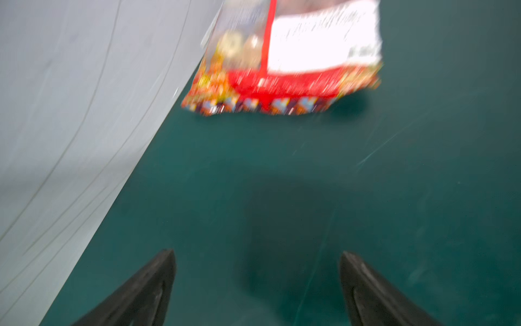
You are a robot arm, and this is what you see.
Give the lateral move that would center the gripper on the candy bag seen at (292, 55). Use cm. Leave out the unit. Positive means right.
3.1
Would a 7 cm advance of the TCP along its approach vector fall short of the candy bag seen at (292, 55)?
Yes.
